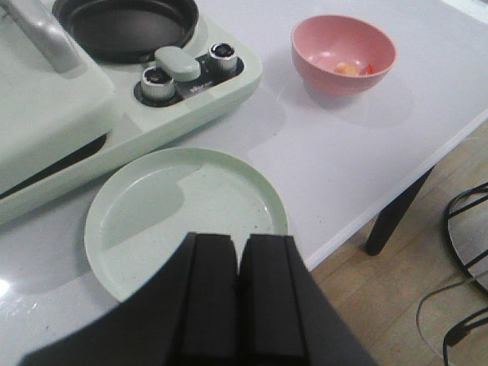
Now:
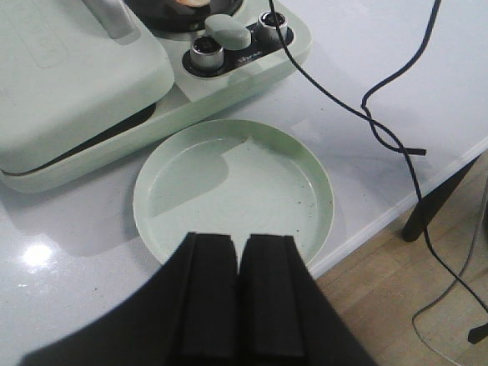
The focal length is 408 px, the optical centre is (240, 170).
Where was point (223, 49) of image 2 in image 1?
[173, 80]
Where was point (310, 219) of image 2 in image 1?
hidden
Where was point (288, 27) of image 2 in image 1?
[238, 58]
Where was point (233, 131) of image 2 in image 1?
[187, 158]
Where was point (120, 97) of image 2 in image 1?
[68, 130]
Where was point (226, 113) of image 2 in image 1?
[181, 141]
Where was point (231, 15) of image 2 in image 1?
[181, 47]
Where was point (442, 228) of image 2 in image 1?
[402, 240]
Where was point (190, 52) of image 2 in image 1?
[141, 83]
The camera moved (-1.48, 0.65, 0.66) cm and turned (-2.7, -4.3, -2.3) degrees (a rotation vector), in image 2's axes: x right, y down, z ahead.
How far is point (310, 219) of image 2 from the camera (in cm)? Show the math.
Match in image 1: hidden, so can't triangulate
Estimated depth ≈ 38.6 cm
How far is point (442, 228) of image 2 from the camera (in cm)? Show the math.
Match in image 1: (402, 240)
Lens distortion: small
Without the rotation = (402, 240) rotated by (2.7, 4.3, 2.3) degrees = (435, 230)
Shift in x = 435 - 442 = -7 px, too small to triangulate
Estimated depth ≈ 128.6 cm
